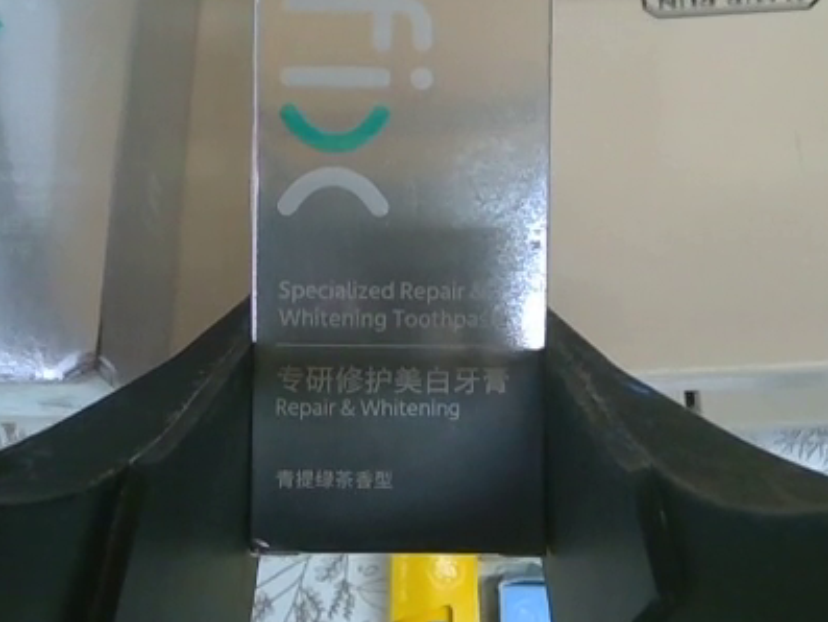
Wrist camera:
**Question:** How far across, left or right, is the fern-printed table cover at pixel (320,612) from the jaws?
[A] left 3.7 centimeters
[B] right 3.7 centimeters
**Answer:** A

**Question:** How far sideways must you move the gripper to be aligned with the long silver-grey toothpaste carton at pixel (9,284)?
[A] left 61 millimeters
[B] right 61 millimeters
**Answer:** A

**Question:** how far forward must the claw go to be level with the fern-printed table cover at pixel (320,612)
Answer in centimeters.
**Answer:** 1.4 centimeters.

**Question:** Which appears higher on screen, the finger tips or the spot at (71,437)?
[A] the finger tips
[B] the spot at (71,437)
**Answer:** A

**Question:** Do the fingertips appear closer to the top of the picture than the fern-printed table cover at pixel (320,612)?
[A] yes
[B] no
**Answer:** A

